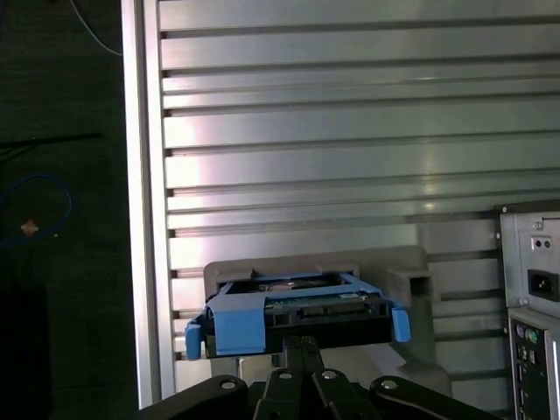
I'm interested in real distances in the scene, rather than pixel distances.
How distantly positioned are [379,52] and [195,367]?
0.361m

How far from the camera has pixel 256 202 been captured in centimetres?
34.1

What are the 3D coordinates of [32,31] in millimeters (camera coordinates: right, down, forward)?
(-830, -613, 1149)

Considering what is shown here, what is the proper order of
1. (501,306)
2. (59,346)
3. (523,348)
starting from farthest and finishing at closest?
1. (59,346)
2. (501,306)
3. (523,348)

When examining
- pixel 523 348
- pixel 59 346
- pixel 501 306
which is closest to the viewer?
pixel 523 348

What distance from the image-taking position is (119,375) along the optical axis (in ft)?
3.667

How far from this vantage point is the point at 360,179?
344 mm

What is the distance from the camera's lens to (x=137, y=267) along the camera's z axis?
0.334 metres

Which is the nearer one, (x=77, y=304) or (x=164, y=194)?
(x=164, y=194)

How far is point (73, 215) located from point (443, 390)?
1216 mm

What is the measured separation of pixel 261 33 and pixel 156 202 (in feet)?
0.649

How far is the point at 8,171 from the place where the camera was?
113.1 cm

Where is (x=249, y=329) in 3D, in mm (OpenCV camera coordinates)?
(-16, 60, 179)

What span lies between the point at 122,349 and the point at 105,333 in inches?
2.94

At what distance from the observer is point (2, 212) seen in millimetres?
1125

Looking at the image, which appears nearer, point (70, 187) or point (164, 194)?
point (164, 194)

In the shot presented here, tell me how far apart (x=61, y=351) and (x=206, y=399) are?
1288mm

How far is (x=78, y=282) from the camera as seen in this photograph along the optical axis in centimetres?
112.2

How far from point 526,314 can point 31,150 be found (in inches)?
53.90

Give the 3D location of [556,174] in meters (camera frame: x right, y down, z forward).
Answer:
(0.284, -0.040, 0.350)

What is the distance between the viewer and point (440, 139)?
0.347m

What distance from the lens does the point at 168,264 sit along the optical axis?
33.7 cm
